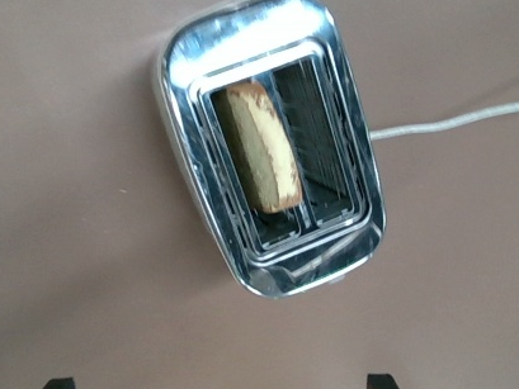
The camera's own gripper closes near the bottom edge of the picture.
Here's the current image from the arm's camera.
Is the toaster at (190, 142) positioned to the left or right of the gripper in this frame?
Left.
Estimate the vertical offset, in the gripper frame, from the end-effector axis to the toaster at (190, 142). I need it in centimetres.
Up by 8.3 cm.
